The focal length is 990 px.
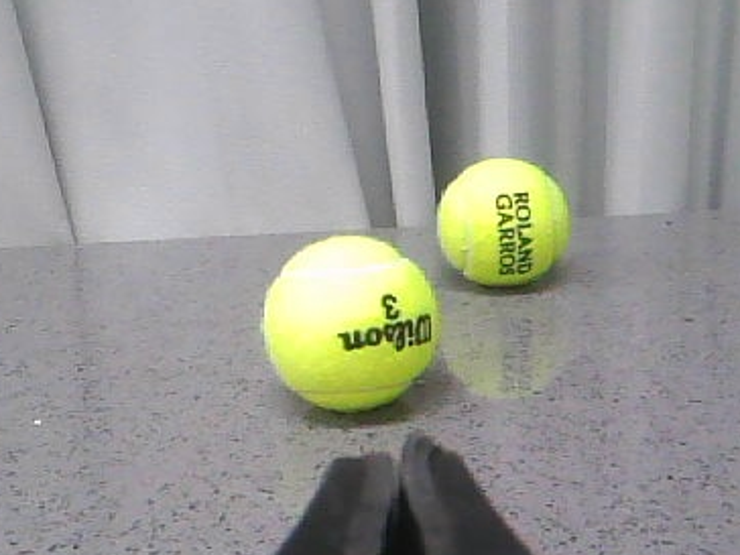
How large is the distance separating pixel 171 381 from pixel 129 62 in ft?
0.923

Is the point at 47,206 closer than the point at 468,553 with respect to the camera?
No

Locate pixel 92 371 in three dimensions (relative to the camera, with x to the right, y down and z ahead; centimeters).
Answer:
(-12.6, 4.3, 45.8)

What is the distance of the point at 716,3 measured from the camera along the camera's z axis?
648 millimetres

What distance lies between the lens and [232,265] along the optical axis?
607mm

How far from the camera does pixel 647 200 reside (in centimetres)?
66.3

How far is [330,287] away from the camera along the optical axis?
0.366m

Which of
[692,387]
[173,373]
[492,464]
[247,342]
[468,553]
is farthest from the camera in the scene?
[247,342]

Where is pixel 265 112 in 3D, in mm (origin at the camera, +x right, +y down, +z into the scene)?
(-68, -106, 647)

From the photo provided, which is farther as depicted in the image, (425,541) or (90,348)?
(90,348)

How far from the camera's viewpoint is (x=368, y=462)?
0.115 metres

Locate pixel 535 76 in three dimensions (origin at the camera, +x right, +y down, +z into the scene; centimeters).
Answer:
(10.9, -13.2, 65.4)

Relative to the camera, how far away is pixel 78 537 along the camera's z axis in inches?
12.66

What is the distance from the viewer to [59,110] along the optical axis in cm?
65.5

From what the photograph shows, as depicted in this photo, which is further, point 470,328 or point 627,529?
point 470,328

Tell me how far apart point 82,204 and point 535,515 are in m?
0.454

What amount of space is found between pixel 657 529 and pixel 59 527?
0.190 metres

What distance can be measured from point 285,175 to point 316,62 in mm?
76

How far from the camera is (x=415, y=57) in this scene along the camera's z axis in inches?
25.25

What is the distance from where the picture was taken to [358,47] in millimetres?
651

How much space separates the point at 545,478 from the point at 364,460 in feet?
0.761

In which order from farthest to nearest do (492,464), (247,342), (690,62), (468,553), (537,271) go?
1. (690,62)
2. (537,271)
3. (247,342)
4. (492,464)
5. (468,553)

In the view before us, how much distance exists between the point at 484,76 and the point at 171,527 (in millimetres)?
415
